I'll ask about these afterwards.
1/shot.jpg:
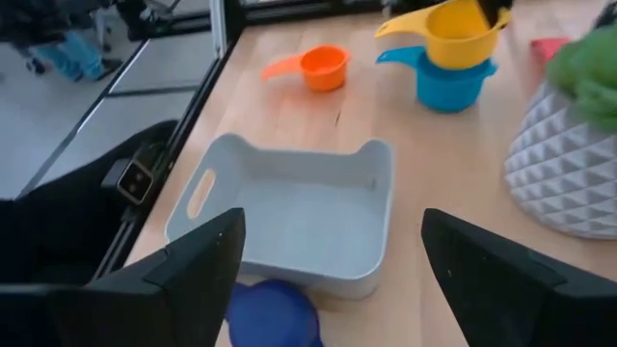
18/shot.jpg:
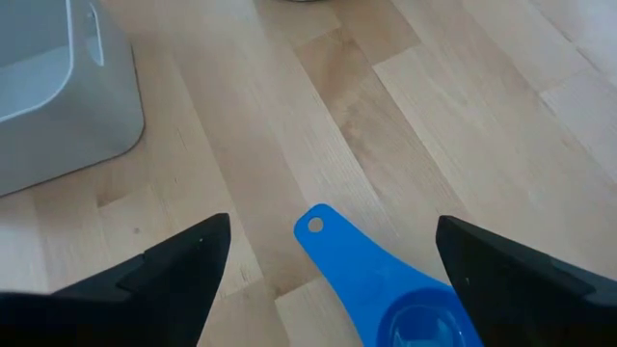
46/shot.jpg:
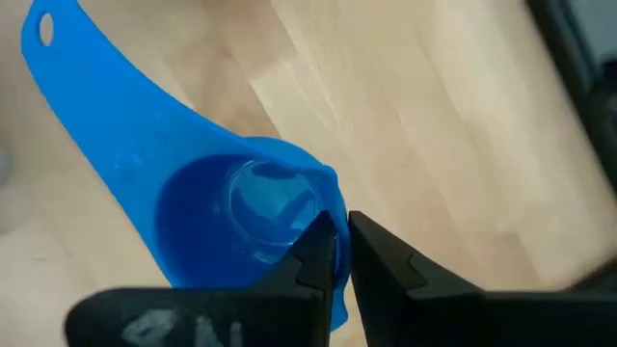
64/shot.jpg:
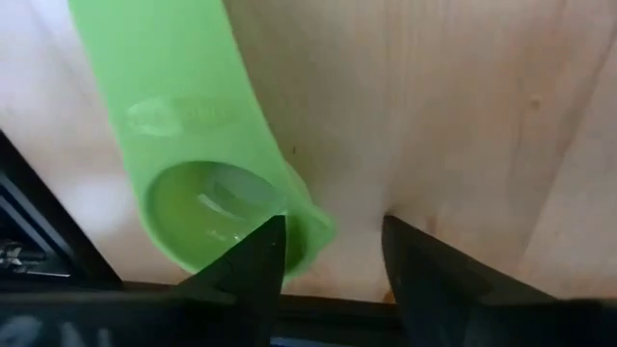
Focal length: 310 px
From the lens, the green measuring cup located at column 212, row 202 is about 4 in away.
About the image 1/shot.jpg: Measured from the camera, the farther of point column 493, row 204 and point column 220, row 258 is point column 493, row 204.
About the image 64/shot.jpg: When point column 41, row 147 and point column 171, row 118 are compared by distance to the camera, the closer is point column 171, row 118.
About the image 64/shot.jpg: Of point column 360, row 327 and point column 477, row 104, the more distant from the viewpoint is point column 360, row 327.
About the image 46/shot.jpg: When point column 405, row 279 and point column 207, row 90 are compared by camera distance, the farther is point column 207, row 90.
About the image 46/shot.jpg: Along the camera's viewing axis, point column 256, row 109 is 10 in out.
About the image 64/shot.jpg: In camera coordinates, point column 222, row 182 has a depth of 4 in.
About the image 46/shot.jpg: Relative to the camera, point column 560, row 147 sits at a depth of 11 in.
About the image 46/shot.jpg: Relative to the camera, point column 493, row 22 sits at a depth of 11 in.
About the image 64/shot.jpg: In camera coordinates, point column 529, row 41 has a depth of 3 in.
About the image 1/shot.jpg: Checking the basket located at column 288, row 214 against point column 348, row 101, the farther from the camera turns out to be point column 348, row 101.
